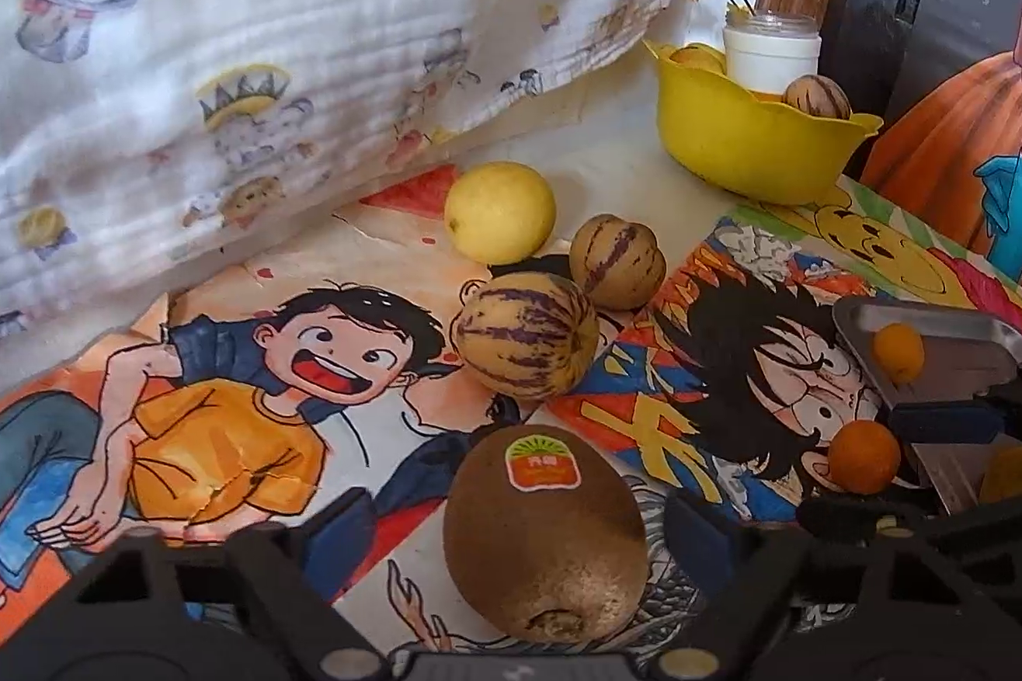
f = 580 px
Please work out how wide the brown round fruit seen at [543, 531] is. -> roughly 5.1 cm
Please compare the yellow fruit seen at [499, 209] and the yellow bowl seen at [763, 149] and say which is nearer to the camera. -> The yellow fruit is closer.
